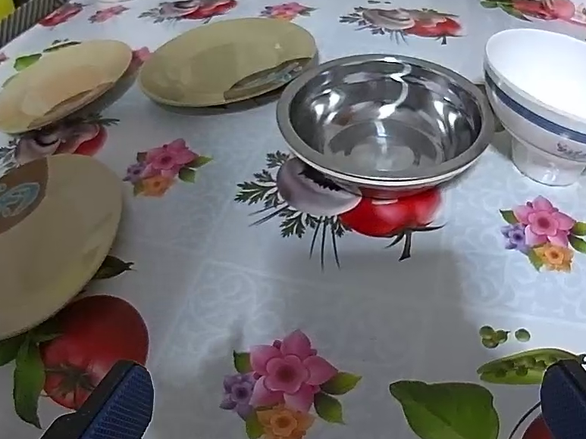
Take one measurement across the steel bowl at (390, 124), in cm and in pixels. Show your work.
Actual span ≈ 12.6 cm
Opposite edges: (276, 114), (494, 132)
Apparent span = √((494 − 276)² + (132 − 114)²) = 219 px
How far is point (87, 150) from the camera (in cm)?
31.2
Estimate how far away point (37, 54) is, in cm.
43.5
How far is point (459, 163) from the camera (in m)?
0.235
